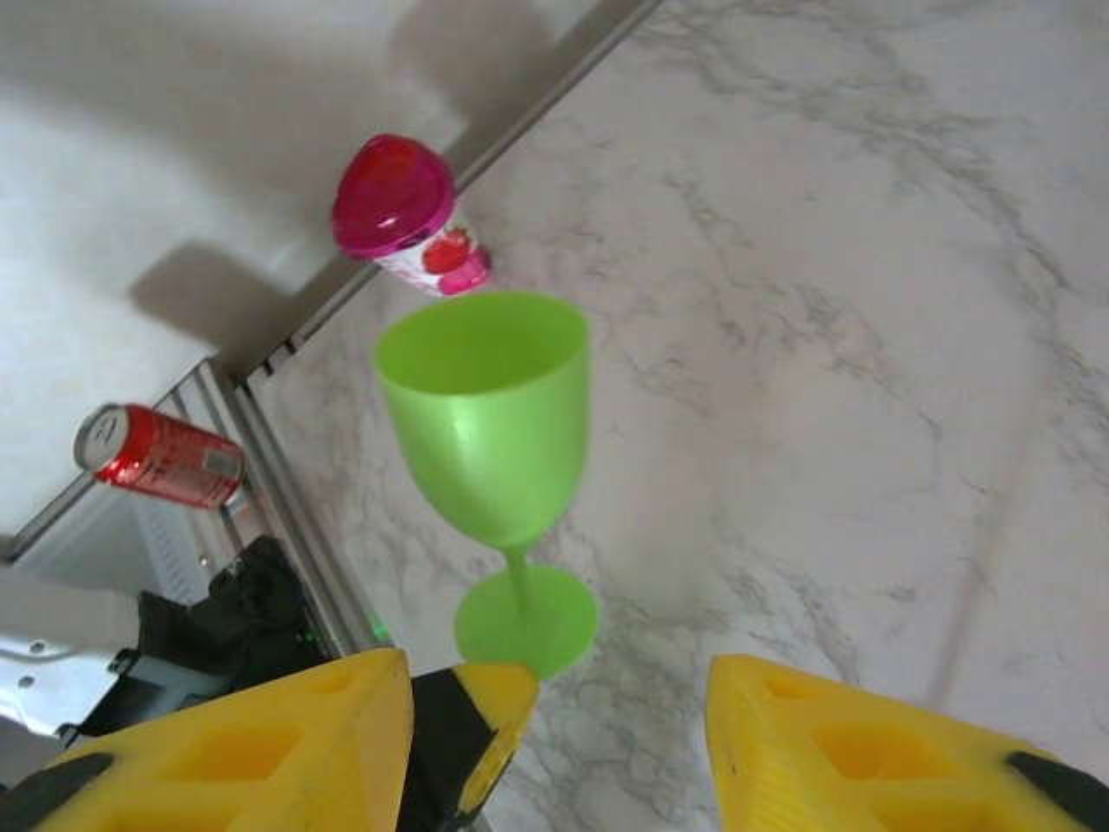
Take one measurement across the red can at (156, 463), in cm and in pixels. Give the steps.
Physical size ≈ 5.9 cm
Opposite edges: (147, 492), (172, 418)
Size in pixels = √((172 − 147)² + (492 − 418)²) = 78 px
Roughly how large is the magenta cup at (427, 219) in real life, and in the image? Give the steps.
Physical size ≈ 11.4 cm
Opposite edges: (342, 178), (484, 247)
Size in pixels = √((484 − 342)² + (247 − 178)²) = 158 px
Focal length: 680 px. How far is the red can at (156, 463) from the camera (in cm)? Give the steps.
Depth = focal length × physical size ÷ size in pixels = 680 × 5.9 ÷ 78 = 51.4 cm
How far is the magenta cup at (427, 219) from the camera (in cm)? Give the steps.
Depth = focal length × physical size ÷ size in pixels = 680 × 11.4 ÷ 158 = 49.1 cm
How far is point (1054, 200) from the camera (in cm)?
40.4
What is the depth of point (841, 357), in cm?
42.3
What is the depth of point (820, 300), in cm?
44.0
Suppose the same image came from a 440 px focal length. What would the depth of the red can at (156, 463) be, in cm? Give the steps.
Depth = focal length × physical size ÷ size in pixels = 440 × 5.9 ÷ 78 = 33.3 cm
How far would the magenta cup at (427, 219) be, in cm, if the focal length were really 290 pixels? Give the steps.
Depth = focal length × physical size ÷ size in pixels = 290 × 11.4 ÷ 158 = 20.9 cm
